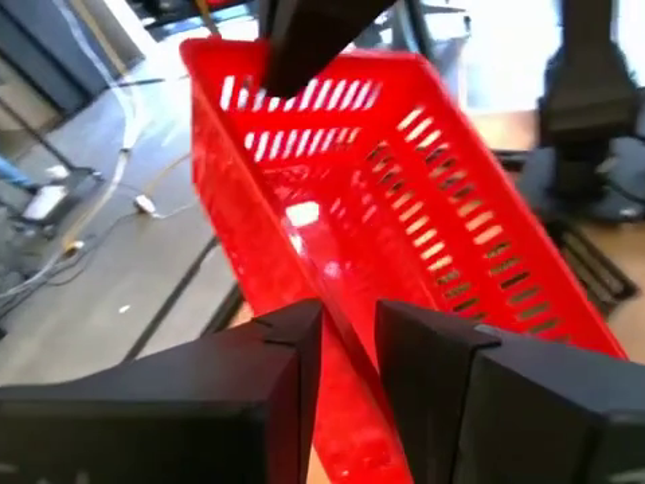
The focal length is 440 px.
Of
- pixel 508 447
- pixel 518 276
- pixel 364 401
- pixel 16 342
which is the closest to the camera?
pixel 508 447

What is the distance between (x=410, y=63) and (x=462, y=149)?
1.85 inches

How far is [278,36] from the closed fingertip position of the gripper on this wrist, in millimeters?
96

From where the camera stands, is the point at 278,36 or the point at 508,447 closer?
the point at 508,447

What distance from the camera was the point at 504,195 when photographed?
195mm

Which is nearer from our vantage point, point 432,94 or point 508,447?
point 508,447

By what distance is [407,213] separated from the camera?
23.0 centimetres

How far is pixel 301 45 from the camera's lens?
14.1cm

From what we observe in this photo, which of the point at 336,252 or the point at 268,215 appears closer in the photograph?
the point at 268,215

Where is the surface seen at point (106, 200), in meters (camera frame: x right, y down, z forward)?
(-1.514, -0.287, 3.000)

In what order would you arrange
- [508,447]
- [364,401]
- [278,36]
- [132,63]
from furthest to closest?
[132,63] → [278,36] → [364,401] → [508,447]

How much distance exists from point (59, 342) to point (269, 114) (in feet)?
8.17

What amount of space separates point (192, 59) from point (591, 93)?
0.36 metres

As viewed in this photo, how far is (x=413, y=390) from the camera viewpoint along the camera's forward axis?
0.252 ft

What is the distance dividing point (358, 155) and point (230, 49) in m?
0.10

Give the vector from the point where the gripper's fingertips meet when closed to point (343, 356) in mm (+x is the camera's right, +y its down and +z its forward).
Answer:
(-2, 10, 4)

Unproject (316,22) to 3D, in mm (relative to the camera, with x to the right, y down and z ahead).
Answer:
(-2, -67, 133)

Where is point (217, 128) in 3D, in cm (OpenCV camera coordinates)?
(-3.3, -3.6, 13.7)

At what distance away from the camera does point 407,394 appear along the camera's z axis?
0.08 metres

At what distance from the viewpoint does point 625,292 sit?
15.45 inches

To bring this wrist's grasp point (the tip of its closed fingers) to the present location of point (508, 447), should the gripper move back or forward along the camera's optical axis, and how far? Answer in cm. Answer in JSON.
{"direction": "back", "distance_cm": 5.9}

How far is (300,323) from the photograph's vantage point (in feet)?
0.27

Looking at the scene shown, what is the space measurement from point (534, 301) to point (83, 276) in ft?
9.17

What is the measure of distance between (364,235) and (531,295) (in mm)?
88

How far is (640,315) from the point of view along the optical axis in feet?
1.35

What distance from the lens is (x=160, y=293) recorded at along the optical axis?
2132mm

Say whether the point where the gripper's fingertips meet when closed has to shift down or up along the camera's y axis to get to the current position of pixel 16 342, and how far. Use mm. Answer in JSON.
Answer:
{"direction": "down", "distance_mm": 540}
